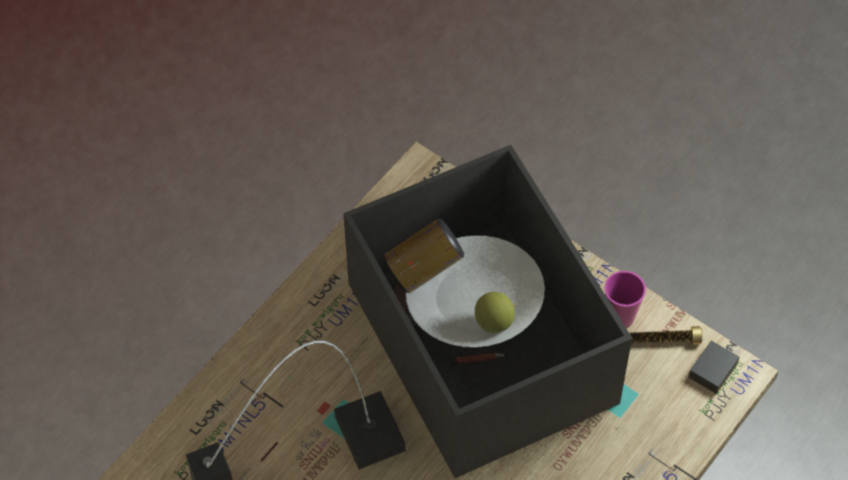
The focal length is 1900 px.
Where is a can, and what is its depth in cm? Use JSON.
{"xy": [423, 256], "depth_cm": 296.6}
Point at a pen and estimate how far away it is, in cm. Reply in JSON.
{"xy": [476, 358], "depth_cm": 311.6}
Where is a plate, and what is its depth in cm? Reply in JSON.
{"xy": [471, 281], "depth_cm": 305.4}
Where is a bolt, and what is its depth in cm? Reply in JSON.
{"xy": [669, 336], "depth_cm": 312.6}
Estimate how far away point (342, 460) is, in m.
3.033
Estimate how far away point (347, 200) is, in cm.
403.1
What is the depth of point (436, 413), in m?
2.953
